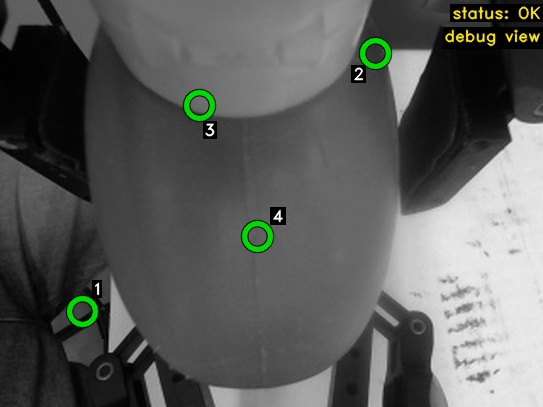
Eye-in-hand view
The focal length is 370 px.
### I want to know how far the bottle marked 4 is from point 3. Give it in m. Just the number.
0.024

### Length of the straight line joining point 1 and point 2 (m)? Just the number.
0.884

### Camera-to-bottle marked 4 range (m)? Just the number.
0.066

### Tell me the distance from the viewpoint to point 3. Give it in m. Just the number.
0.063

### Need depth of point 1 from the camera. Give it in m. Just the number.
0.808

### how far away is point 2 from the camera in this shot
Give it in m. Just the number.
0.070

